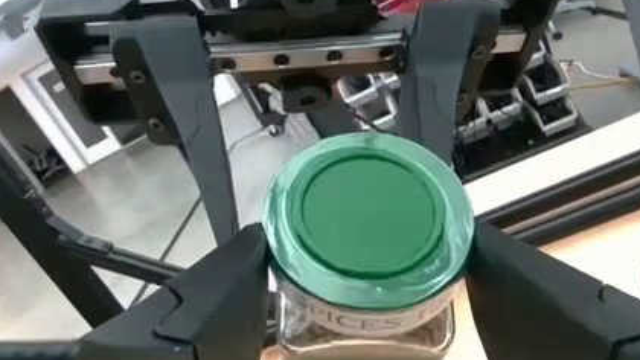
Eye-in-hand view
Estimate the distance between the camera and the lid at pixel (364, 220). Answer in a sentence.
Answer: Judging by eye, the lid at pixel (364, 220) is 10.1 centimetres from the camera.
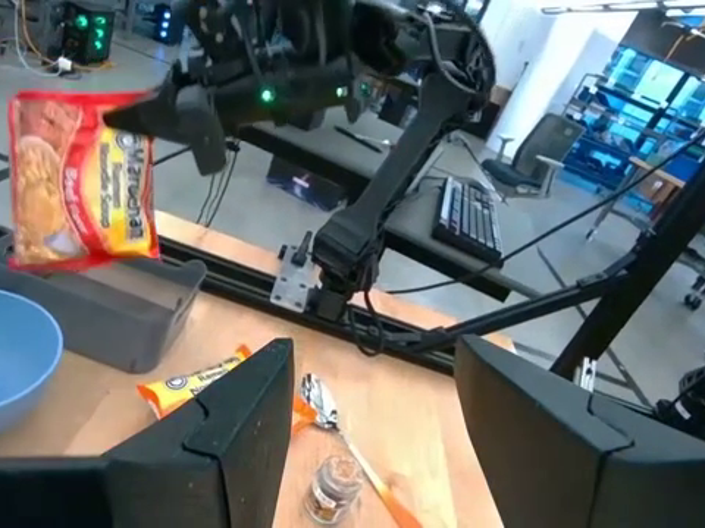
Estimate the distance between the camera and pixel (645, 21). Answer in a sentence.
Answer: Judging by eye, pixel (645, 21) is 454.4 centimetres from the camera.
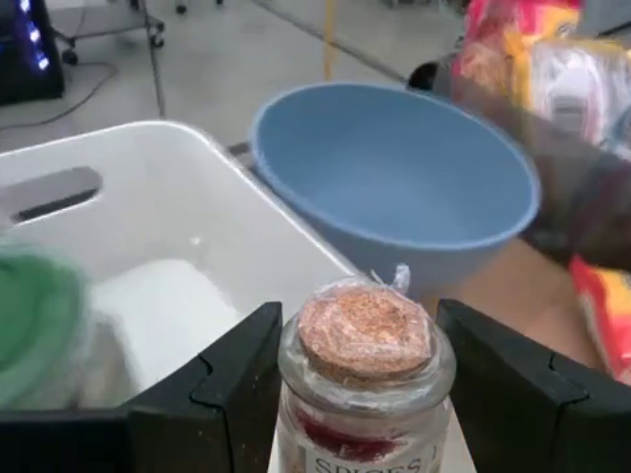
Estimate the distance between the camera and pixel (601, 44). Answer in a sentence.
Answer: Judging by eye, pixel (601, 44) is 31.3 centimetres from the camera.
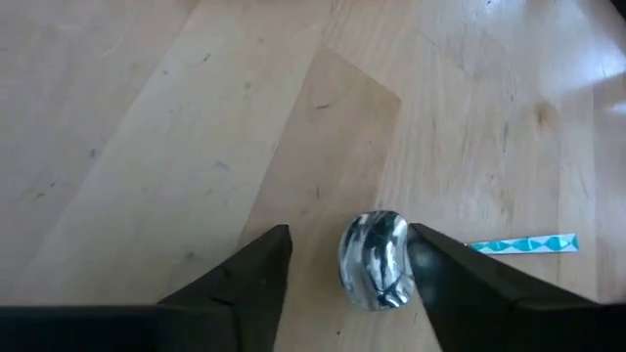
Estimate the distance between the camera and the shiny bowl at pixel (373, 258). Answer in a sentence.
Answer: Judging by eye, the shiny bowl at pixel (373, 258) is 8.4 centimetres from the camera.
